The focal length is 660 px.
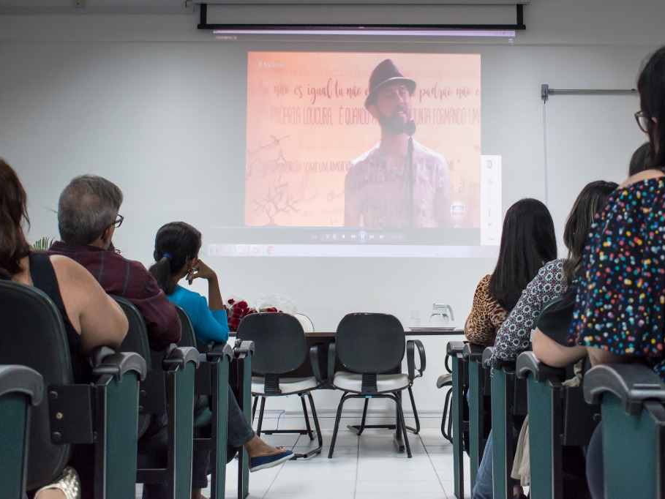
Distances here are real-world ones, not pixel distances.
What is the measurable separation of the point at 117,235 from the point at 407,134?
7.56 ft

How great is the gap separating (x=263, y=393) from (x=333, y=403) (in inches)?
42.0

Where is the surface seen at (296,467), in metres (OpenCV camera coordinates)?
(-0.19, 1.18, 3.54)

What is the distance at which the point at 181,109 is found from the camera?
5002mm

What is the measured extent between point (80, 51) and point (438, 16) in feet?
8.98

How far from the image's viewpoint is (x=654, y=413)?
0.92 m

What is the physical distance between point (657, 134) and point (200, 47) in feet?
14.5

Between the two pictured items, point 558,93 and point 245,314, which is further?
point 558,93

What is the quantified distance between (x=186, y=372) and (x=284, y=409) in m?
3.03

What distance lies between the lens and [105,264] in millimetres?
1752

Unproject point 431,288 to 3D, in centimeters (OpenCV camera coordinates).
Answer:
(73, 29, 483)

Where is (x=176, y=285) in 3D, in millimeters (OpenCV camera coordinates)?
(-611, 142, 2593)

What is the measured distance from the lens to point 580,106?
16.1 ft

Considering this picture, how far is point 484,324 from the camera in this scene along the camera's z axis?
246 centimetres

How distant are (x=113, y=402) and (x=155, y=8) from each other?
4.31 m

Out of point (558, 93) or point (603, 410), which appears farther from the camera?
point (558, 93)

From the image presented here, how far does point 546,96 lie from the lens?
4.90 metres

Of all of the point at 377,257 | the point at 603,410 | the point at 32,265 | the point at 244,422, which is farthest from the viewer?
the point at 377,257

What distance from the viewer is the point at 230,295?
4862 mm

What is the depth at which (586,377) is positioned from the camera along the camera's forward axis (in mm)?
1080

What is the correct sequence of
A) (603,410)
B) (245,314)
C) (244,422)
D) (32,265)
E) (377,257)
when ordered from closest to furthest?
(603,410) < (32,265) < (244,422) < (245,314) < (377,257)

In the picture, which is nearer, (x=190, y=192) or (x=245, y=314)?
(x=245, y=314)

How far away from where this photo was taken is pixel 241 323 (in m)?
3.81
